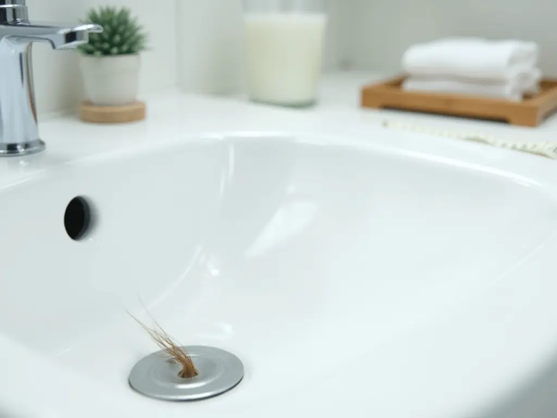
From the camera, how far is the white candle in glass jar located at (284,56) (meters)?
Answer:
~0.973 m
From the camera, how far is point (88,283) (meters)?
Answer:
~0.755 m
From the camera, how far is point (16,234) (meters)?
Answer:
~0.711 m
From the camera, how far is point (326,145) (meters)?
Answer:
~0.834 m
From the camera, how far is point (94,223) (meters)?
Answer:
~0.767 m
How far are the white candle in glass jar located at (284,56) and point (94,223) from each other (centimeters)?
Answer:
~29.5 cm
